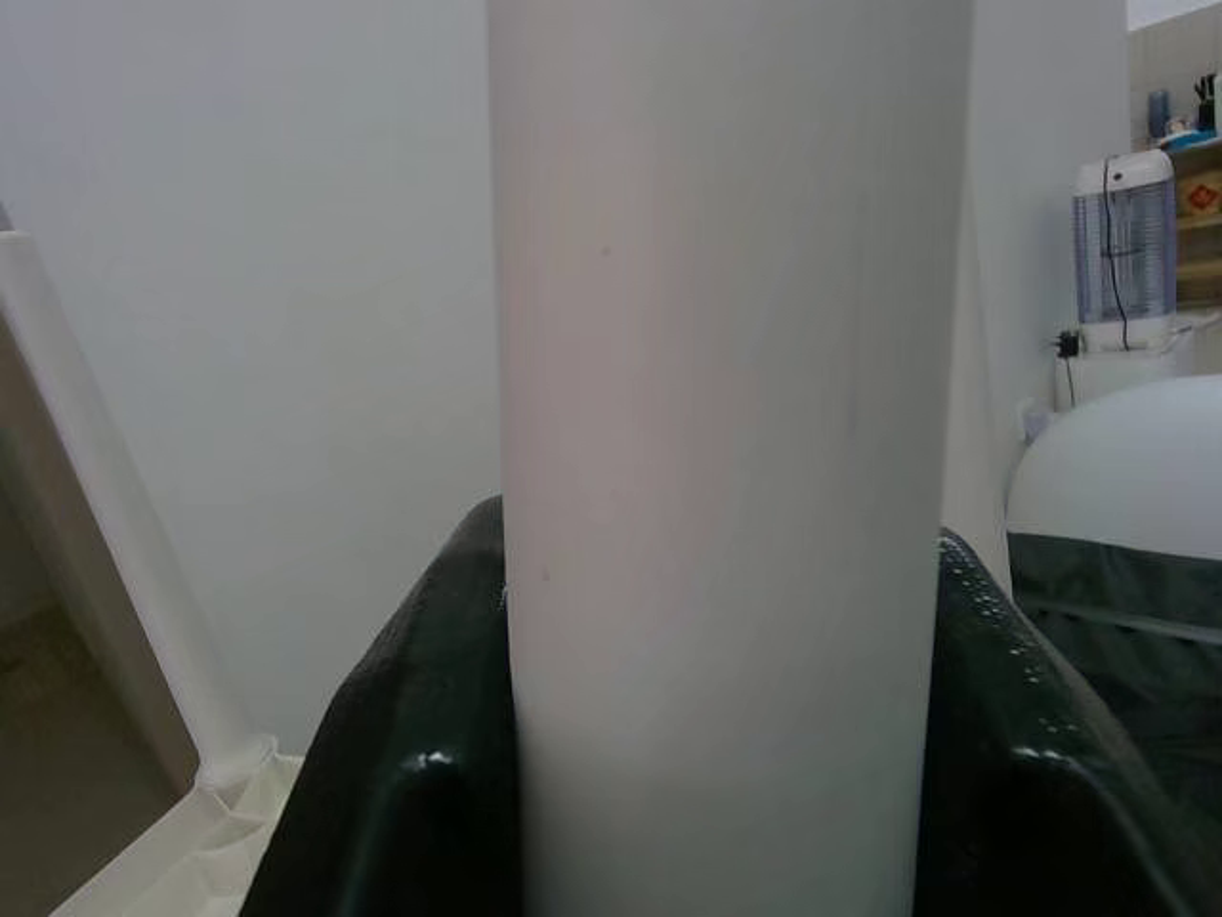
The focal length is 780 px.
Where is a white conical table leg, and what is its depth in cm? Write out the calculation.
Pixel: (757, 707)
Edges: (505, 458), (940, 458)
Apparent size = 940 - 505 = 435 px
True size: about 3.3 cm
Depth = focal length * true size / apparent size = 780 * 3.3 / 435 = 5.9 cm
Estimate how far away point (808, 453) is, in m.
0.055
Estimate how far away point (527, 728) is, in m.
0.061
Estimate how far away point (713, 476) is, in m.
0.054
